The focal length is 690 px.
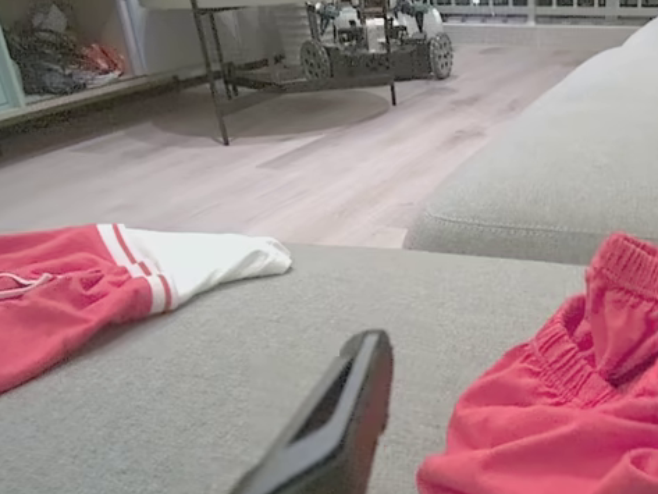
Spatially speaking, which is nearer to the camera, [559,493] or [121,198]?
[559,493]

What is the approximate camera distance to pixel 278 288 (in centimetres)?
48.8

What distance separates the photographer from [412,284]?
0.461 meters

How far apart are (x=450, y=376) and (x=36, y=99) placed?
2455 mm

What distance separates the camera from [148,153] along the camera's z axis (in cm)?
245.7

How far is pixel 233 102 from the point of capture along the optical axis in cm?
305.5

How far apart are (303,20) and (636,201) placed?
3.227 metres

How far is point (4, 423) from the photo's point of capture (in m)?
0.386

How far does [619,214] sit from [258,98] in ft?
8.660

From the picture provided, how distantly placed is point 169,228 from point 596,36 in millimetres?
2882

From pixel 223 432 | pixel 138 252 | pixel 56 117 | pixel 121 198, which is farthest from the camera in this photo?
pixel 56 117

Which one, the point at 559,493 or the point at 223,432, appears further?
the point at 223,432

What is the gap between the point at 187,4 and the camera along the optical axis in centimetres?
231.8

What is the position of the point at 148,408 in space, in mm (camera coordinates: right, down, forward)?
(-87, 81, 372)

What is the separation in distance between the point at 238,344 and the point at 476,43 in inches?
156.46

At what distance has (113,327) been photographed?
0.466m

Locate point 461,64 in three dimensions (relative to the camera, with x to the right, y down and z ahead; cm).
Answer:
(66.6, -93.3, 351.9)

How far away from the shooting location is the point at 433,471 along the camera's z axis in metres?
0.246

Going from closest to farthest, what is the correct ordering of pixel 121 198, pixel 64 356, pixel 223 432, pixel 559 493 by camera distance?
pixel 559 493
pixel 223 432
pixel 64 356
pixel 121 198

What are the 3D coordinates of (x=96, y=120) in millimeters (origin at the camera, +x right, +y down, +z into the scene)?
(-848, -475, 2962)

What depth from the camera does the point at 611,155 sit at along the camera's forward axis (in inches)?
28.07

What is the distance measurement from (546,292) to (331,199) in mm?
1432

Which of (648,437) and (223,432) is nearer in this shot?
(648,437)
